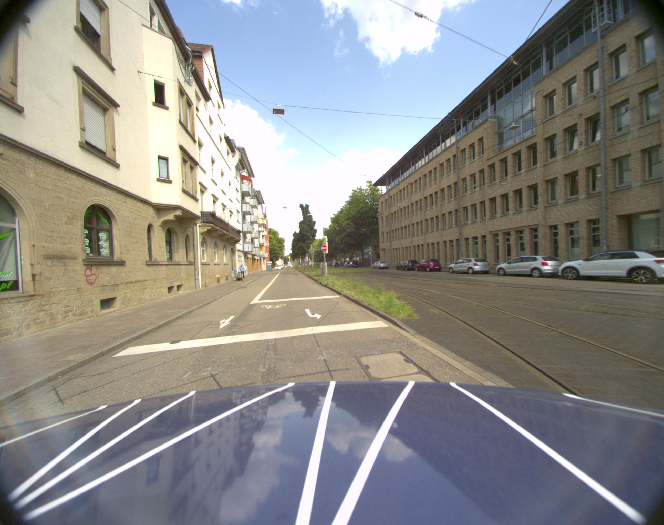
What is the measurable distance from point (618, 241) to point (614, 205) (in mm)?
2223

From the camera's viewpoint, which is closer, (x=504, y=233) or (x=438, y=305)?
(x=438, y=305)

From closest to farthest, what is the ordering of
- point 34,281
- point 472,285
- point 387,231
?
point 34,281
point 472,285
point 387,231

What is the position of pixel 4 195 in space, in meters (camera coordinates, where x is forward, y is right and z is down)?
(5.25, -7.41, -1.56)

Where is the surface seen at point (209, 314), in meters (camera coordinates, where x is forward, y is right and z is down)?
(8.60, -4.56, 1.80)

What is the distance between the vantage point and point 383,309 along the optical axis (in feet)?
22.0

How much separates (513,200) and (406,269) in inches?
531

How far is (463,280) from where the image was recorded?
15544 millimetres

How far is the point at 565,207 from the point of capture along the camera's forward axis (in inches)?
667

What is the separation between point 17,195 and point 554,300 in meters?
15.5

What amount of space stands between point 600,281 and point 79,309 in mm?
22146

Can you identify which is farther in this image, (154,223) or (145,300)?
(154,223)

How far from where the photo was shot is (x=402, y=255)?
41.6 metres

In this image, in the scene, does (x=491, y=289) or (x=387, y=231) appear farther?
(x=387, y=231)

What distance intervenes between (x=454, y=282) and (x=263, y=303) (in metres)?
11.7

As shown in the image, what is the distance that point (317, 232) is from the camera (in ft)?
113

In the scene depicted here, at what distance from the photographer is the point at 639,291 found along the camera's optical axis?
910 centimetres

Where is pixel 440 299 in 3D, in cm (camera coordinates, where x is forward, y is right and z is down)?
(893, 410, 130)

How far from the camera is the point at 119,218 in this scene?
8.83m

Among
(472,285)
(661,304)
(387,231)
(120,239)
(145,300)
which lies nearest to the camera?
(661,304)

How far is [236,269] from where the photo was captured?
27.9 m

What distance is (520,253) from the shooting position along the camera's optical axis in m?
20.8

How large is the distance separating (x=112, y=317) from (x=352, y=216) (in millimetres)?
47088
